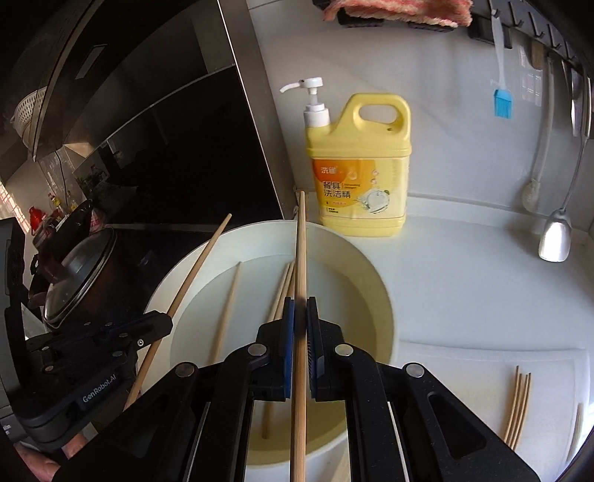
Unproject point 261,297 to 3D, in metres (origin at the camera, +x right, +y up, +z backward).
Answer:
(-0.048, -0.058, -0.290)

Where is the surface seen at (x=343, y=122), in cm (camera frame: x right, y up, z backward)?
(5.5, 15.9, -24.2)

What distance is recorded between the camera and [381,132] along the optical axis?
23.4cm

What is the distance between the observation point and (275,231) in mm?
310

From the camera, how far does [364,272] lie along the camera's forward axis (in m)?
0.242

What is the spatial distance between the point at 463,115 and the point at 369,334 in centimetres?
33.9

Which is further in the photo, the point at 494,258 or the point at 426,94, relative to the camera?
the point at 494,258

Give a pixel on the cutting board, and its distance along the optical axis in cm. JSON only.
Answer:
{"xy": [464, 363], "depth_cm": 18.1}

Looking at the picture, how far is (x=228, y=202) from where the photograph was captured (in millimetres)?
401

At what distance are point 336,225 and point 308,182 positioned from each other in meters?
0.120

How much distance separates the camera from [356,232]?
35.1 centimetres

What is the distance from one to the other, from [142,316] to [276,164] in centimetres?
29.5

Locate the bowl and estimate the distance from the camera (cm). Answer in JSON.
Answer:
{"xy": [375, 282], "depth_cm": 22.2}

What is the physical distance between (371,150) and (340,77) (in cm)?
13.6

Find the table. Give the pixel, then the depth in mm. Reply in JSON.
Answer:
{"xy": [464, 278], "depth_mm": 264}

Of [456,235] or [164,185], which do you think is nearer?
[456,235]

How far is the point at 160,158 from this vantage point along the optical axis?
0.367m

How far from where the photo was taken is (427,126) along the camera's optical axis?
0.267 m

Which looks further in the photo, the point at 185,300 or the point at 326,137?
the point at 185,300

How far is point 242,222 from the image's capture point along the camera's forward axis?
429 millimetres
